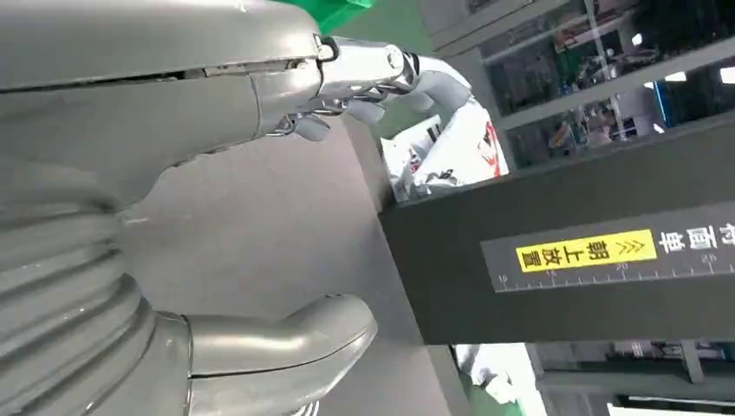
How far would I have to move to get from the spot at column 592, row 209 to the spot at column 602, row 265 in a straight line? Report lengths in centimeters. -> 4.4 centimeters
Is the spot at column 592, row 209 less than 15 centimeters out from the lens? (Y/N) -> N
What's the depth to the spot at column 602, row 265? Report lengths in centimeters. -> 27.5 centimeters
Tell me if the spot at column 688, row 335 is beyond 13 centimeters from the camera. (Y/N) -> Y
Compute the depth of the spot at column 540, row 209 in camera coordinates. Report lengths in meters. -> 0.287 meters
